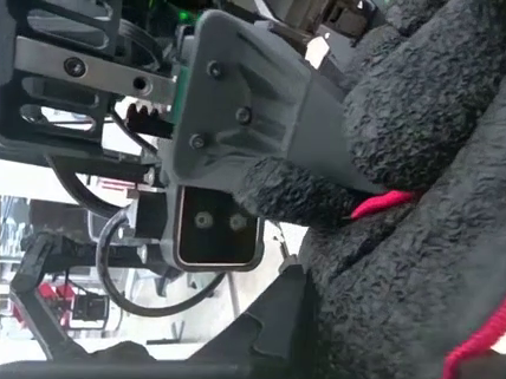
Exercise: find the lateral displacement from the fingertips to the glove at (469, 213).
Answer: About 0.024 m right, I think.
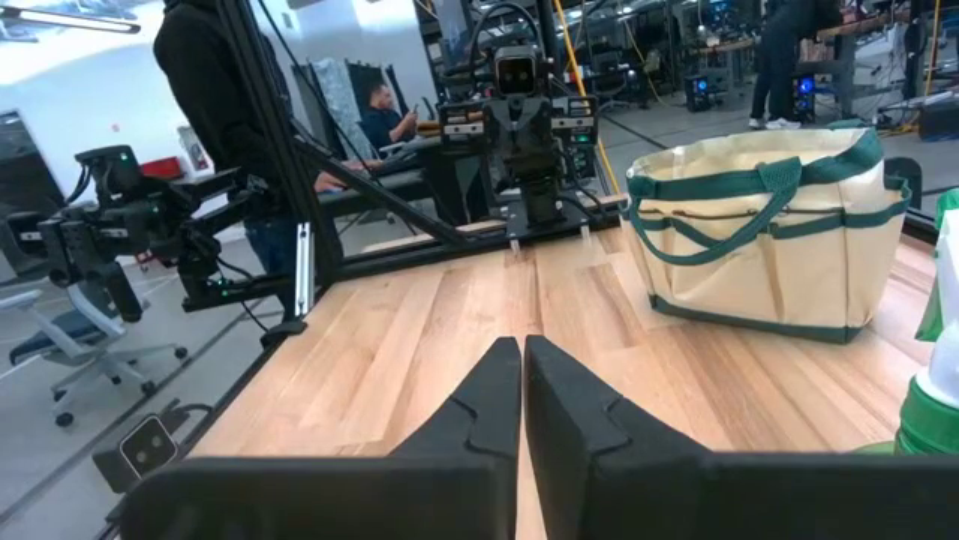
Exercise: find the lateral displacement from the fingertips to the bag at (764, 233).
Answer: About 0.200 m right, I think.
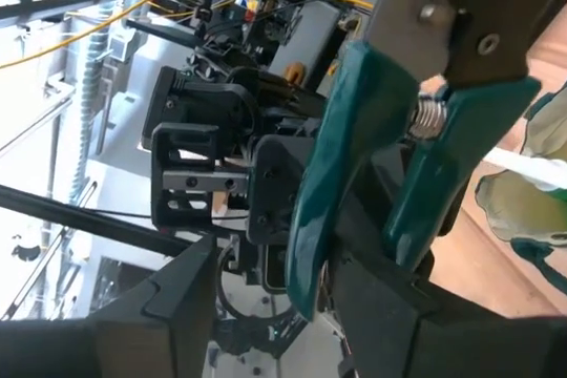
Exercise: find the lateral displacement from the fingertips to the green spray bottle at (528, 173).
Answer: About 0.216 m right, I think.
